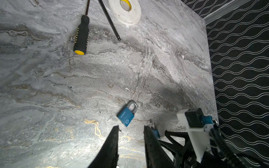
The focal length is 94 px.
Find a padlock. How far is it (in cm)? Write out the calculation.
Pixel: (126, 115)
Opposite edges: (121, 121), (136, 105)
Apparent size = sqrt((136 - 121)**2 + (121 - 105)**2) = 22 px
Physical size ~ 6.1 cm
Distance from the camera = focal length * physical size / apparent size = 94 * 6.1 / 22 = 26.1 cm
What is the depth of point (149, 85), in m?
0.318
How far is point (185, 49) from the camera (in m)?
0.466
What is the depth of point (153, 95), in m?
0.321
